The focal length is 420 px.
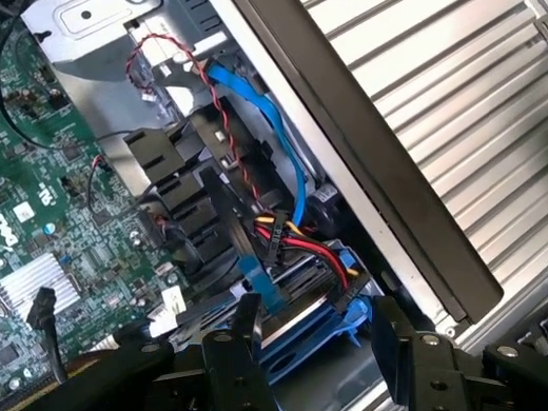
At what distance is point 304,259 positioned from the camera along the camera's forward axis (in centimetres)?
22.1

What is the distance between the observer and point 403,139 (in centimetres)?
41.3

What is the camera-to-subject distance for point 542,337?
35.8 centimetres

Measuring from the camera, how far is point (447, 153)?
0.418m

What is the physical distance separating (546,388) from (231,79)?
0.198m

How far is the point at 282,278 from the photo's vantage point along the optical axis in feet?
0.734

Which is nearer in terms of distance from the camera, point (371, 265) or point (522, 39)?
point (371, 265)

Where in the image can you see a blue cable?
[277, 124]

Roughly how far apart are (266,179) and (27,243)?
0.655 ft

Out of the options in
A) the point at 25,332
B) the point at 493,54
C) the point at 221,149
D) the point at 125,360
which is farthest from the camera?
the point at 493,54

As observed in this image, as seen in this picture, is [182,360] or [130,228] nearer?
[182,360]

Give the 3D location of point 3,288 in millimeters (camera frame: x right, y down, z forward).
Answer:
(-200, 61, 312)

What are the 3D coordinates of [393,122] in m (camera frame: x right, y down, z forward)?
(0.121, -0.084, 0.414)

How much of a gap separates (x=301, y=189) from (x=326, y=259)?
0.078 meters

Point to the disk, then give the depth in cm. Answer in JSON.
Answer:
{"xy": [308, 330], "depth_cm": 26.0}

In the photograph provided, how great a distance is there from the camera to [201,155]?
277 mm

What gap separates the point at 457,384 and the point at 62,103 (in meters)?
0.358

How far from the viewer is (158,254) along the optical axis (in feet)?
1.117

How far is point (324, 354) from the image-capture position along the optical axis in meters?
0.265
